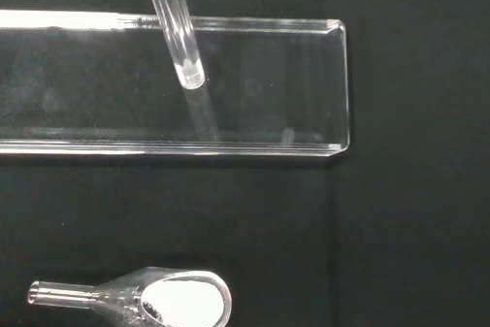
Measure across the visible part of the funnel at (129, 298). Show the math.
Actual size ≈ 10.6 cm
Opposite edges: (28, 298), (230, 298)
Size in pixels = 230 - 28 = 202 px
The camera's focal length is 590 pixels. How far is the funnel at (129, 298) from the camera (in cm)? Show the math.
Depth = focal length · actual size / size in pixels = 590 · 10.6 / 202 = 31.0 cm
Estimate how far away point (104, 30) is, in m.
0.40
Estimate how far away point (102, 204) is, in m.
0.34
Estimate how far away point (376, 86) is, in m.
0.39
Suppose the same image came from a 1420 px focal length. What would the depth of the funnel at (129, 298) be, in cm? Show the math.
Depth = focal length · actual size / size in pixels = 1420 · 10.6 / 202 = 74.5 cm
